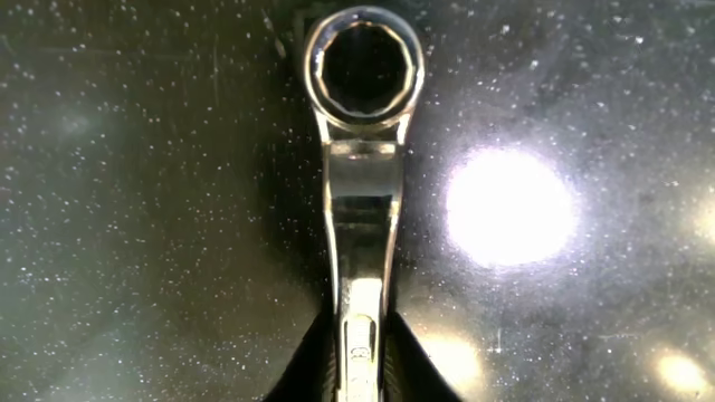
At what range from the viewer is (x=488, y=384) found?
0.348 feet

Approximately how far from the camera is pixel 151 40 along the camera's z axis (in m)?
0.074

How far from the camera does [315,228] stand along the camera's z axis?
8.9 cm

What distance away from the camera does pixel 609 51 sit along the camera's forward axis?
0.073m

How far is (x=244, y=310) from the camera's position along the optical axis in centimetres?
9.9

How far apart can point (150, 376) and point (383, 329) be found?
7.5 cm

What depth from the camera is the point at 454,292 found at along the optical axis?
0.310 ft

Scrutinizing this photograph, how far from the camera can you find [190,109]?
3.10 inches

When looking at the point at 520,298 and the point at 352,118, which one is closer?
the point at 352,118

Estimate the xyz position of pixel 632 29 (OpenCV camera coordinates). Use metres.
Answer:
(0.057, -0.034, 0.072)

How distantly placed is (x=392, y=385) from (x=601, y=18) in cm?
8.2

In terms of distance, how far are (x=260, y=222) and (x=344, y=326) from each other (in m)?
0.033

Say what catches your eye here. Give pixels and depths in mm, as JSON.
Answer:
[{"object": "wrench", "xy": [362, 168], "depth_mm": 74}]

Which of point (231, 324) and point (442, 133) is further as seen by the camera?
point (231, 324)

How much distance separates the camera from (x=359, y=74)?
0.071m

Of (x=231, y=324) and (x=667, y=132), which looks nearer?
(x=667, y=132)

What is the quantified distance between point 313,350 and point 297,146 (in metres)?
0.044

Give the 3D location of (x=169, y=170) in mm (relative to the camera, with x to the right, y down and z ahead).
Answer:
(-42, -7, 84)
